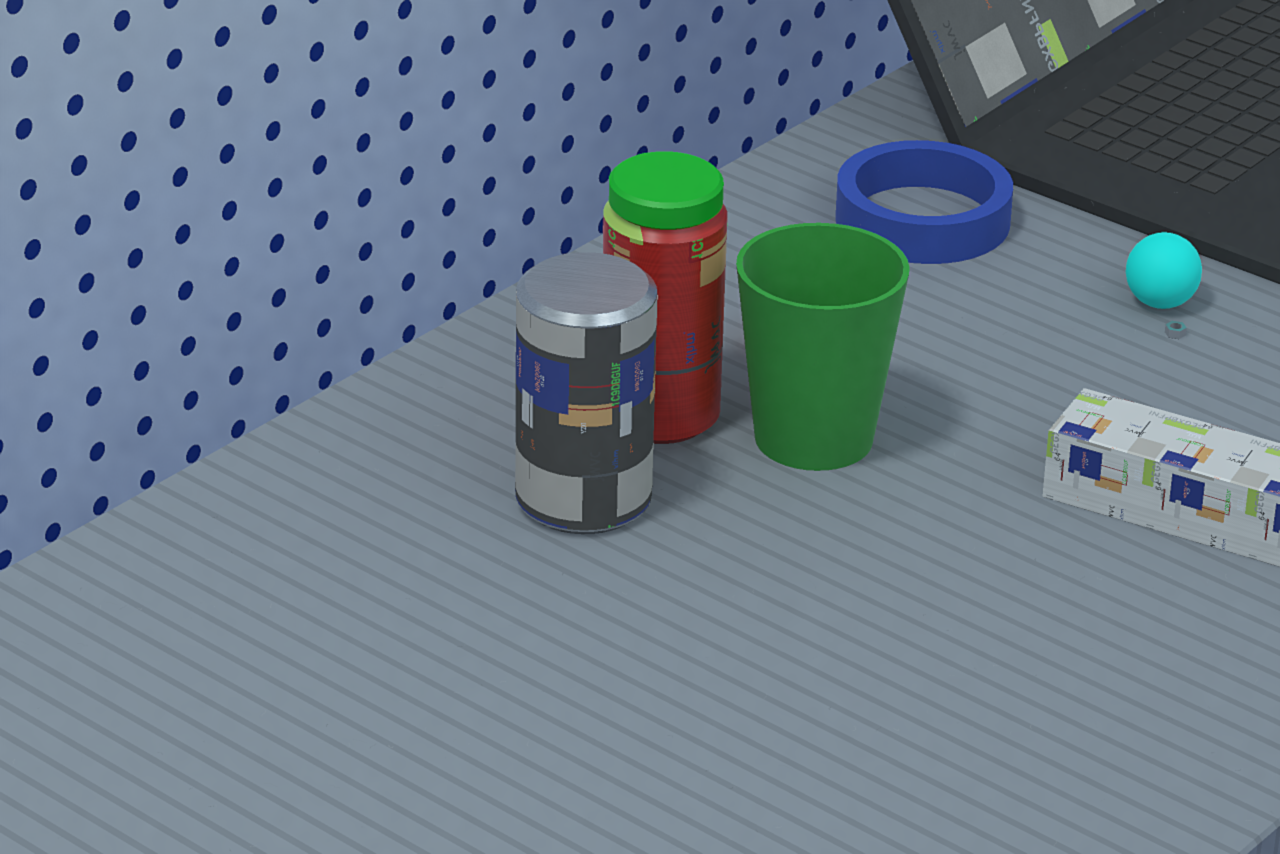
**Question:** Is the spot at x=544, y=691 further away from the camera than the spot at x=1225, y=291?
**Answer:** nope

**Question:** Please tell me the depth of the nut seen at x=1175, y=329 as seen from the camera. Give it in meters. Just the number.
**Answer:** 2.03

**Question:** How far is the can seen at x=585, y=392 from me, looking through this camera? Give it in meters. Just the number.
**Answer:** 1.82

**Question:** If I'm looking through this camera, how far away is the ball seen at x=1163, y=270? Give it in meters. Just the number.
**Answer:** 2.03

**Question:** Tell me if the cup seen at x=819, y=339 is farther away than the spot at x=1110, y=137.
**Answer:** nope

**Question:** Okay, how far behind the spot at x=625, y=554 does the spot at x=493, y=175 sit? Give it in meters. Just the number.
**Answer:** 0.50

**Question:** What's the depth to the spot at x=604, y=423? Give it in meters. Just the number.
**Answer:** 1.83

